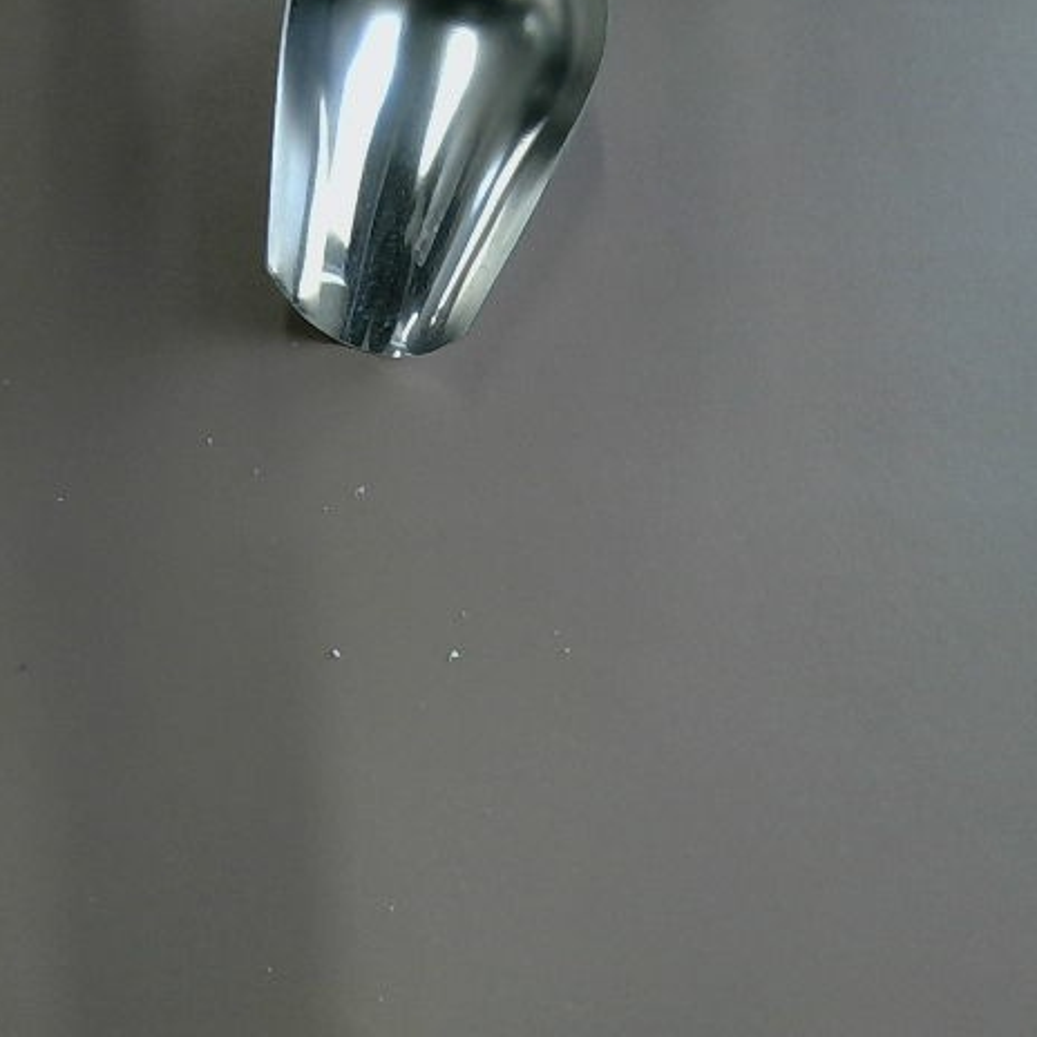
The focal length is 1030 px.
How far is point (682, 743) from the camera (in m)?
0.346
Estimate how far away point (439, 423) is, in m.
0.348
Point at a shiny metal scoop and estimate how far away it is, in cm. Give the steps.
Location: (427, 144)
Endpoints: (271, 153), (555, 163)
Span in pixels = √((555 - 271)² + (163 - 153)²) = 284 px
True span ≈ 8.7 cm
Depth = focal length · true span / span in pixels = 1030 · 8.7 / 284 = 31.6 cm
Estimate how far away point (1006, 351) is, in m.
0.345
